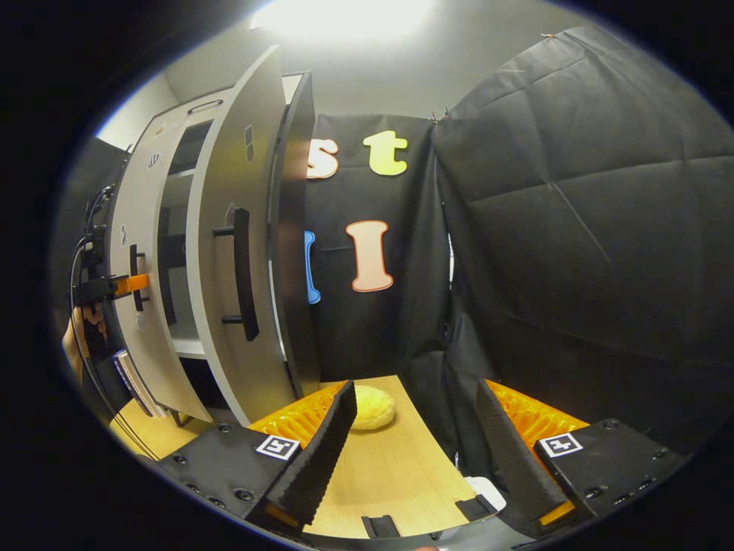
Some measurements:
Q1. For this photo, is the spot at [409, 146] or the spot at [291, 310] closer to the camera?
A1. the spot at [291, 310]

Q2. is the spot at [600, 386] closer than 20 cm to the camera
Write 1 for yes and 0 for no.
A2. 0

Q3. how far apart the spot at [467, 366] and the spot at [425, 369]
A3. 19.0 cm

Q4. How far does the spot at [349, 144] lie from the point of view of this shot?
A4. 92.1 cm

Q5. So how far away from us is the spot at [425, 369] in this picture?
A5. 94.4 cm

